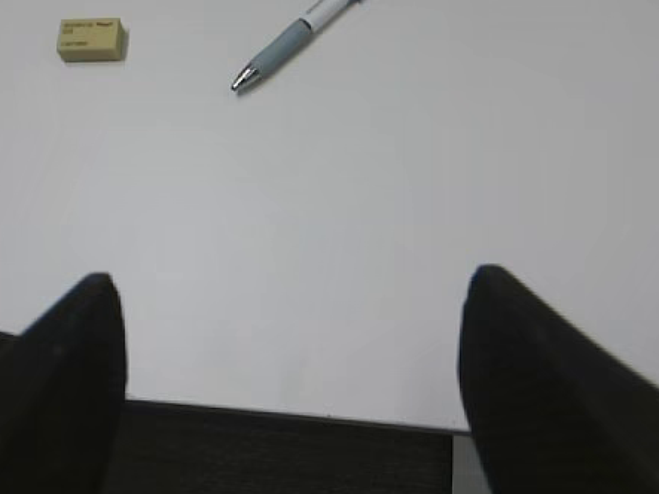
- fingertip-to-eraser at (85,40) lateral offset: Left: 105mm
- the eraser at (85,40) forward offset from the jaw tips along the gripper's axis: 284mm
